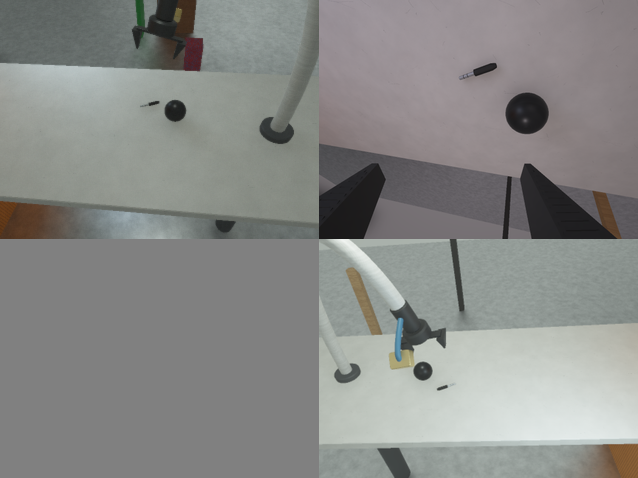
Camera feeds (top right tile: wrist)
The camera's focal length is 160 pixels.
Input: What depth would a depth sensor at the camera report for the ball @ (527, 113), in inches?
Output: The ball @ (527, 113) sits about 8.9 inches away.
Input: Now find how far the ball @ (527, 113) is from point (568, 24). Give it in inches.
Output: About 4.6 inches.
Input: the depth at the plug @ (480, 71), in inches?
Output: Its depth is about 9.7 inches.
Input: how far past point (568, 24) is point (321, 6), depth-wise
Give it in inches.
Output: About 1.8 inches further away.
